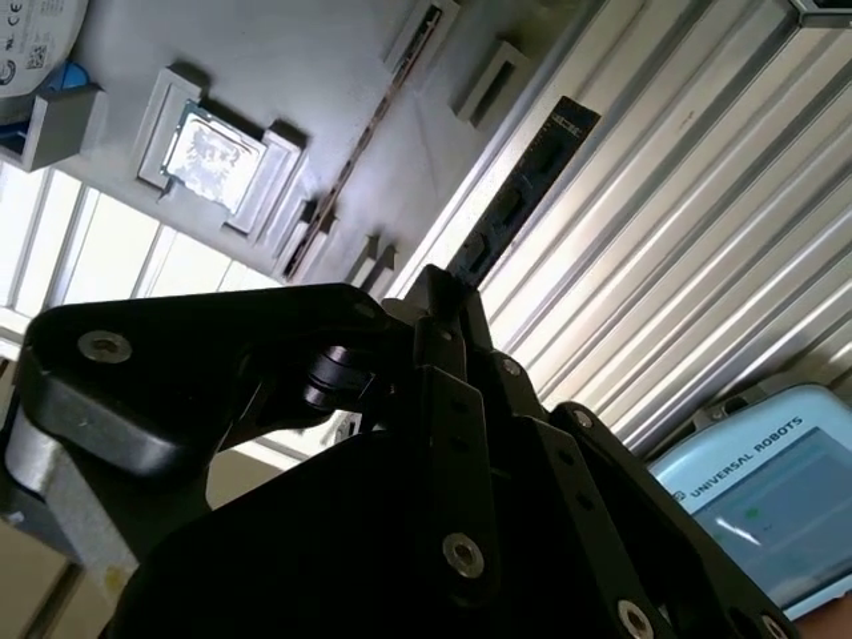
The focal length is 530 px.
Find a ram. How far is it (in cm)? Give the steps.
Location: (526, 187)
Edge pixels: (459, 278), (582, 106)
Apparent size = √((582 - 459)² + (278 - 106)²) = 211 px
True size ≈ 5.5 cm
Depth = focal length × true size / apparent size = 530 × 5.5 / 211 = 13.8 cm
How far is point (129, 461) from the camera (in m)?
0.067
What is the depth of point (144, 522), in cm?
6.5
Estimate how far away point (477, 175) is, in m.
0.261
